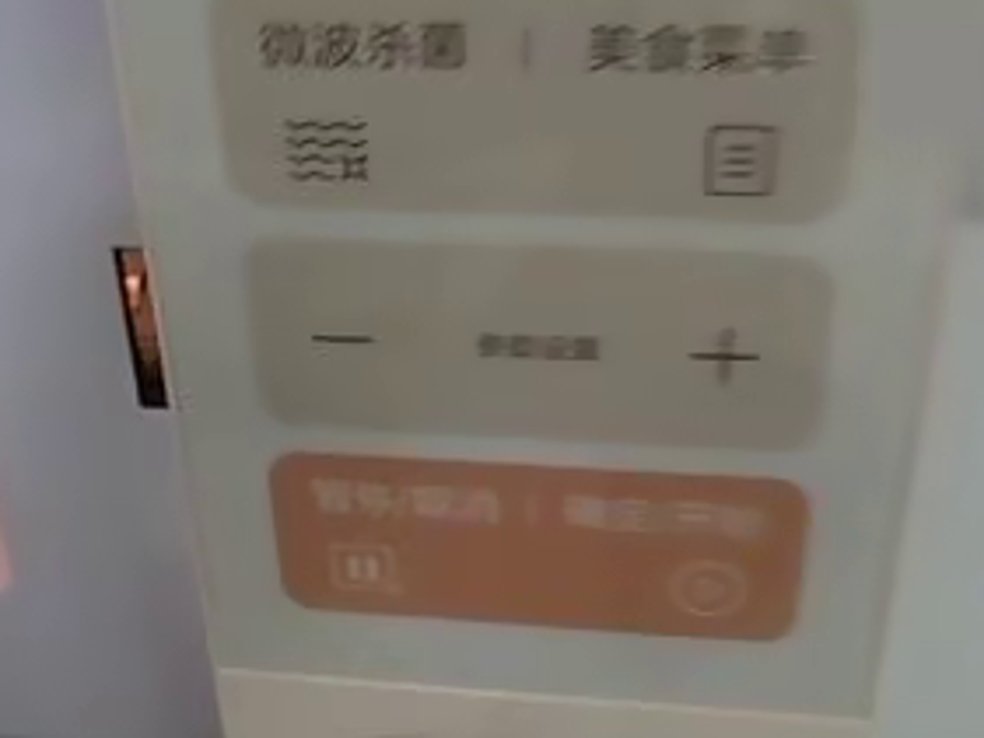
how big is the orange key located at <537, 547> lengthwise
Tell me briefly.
Estimated 5.9 cm.

